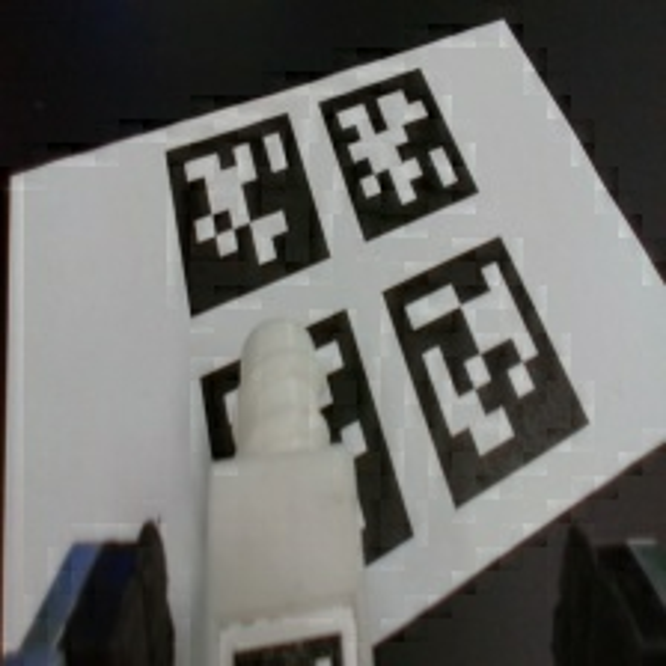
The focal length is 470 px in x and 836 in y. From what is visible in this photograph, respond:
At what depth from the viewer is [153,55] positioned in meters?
0.199

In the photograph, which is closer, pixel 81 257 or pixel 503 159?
pixel 81 257

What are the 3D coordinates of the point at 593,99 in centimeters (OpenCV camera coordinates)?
(11.2, -5.6, 20.6)

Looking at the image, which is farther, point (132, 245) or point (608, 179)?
point (608, 179)

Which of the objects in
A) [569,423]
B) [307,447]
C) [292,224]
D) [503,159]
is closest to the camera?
[307,447]

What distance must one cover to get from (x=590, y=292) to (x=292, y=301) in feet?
0.336

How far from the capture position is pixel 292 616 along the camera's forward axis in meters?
0.087

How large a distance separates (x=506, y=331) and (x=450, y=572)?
5.4cm

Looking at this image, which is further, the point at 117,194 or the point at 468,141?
the point at 468,141

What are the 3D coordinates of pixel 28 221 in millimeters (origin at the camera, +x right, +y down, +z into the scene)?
(-105, -20, 159)

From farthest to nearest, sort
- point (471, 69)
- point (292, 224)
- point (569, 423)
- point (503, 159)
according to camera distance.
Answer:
point (471, 69), point (503, 159), point (292, 224), point (569, 423)

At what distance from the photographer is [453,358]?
149 mm

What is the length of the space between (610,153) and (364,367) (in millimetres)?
123

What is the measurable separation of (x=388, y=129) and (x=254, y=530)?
12.4 centimetres

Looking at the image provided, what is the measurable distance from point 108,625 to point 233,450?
2.55 inches

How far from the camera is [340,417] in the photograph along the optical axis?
0.453 feet

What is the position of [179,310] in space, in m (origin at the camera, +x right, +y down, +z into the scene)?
(-0.050, -0.003, 0.149)

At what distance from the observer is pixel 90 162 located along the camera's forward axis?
172mm

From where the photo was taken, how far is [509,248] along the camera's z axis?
0.553 ft

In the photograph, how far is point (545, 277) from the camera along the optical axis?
16.4cm

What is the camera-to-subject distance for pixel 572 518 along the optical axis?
0.131 m

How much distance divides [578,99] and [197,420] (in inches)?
6.93

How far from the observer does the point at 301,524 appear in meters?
0.093
